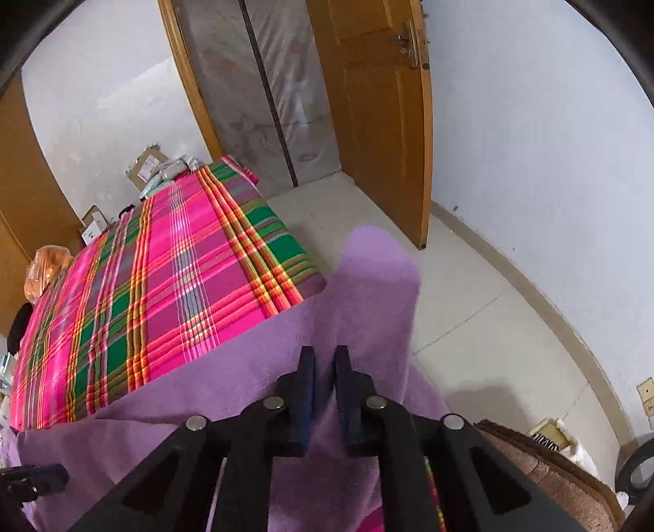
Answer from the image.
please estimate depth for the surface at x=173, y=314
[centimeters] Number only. 19.9
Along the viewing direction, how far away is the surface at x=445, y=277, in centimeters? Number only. 102.8
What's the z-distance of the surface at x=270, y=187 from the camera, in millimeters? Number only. 1703
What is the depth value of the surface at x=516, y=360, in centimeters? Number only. 71.2
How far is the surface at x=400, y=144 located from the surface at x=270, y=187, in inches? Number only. 42.6
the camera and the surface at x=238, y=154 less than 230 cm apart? Yes
